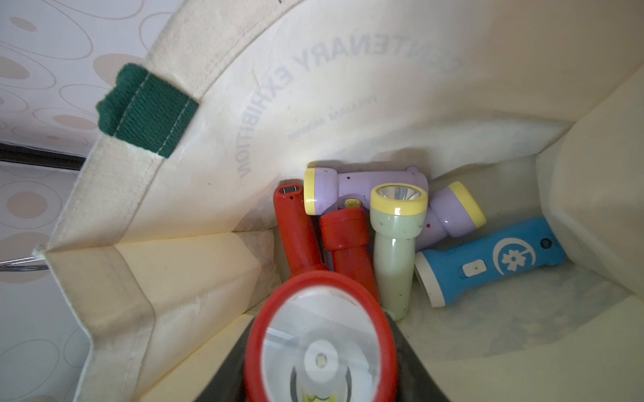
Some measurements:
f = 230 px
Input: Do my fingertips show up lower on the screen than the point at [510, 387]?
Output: nope
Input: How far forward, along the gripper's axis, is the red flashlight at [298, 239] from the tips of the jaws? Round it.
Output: 0.13m
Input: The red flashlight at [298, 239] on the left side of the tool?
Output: yep
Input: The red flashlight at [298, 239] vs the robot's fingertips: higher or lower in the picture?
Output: higher
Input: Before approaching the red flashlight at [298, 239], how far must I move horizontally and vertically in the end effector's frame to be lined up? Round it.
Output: left by 0.02m; down by 0.05m
